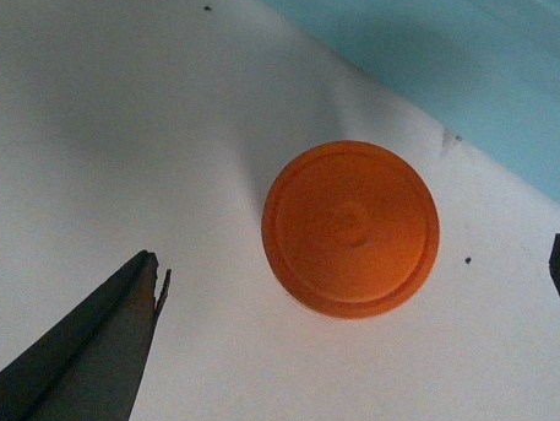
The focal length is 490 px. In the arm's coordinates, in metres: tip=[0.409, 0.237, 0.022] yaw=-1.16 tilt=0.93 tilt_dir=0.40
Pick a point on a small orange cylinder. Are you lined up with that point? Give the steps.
Small orange cylinder: pixel (351, 228)
Going straight down, the gripper lands at: (325, 272)
Offset right in the picture ≈ 0.007 m
Offset up in the picture ≈ 0.011 m
Picture right, in the arm's axes = (cos(yaw), sin(yaw)) = (cos(-1.16), sin(-1.16)) = (0.399, -0.917)
Picture up, in the arm's axes = (-sin(yaw), cos(yaw)) = (0.917, 0.399)
Move = offset right × picture right + offset up × picture up = 0.007 × (0.399, -0.917) + 0.011 × (0.917, 0.399) = (0.013, -0.002) m
New position = tip + move = (0.409, 0.237) + (0.013, -0.002) = (0.422, 0.235) m
Length of the move = √(0.013² + (-0.002)²) = 0.013 m
Lined up (within 0.02 m)? 0.013 < 0.02, so yes
